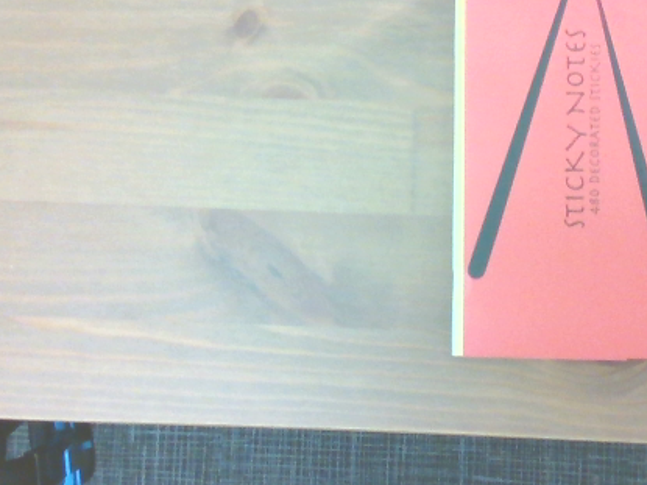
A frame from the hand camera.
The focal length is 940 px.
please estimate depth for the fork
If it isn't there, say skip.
skip
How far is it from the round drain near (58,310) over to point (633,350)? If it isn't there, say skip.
skip
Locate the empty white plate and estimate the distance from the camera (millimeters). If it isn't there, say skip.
skip
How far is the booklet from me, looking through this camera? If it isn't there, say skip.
It's 354 millimeters away.
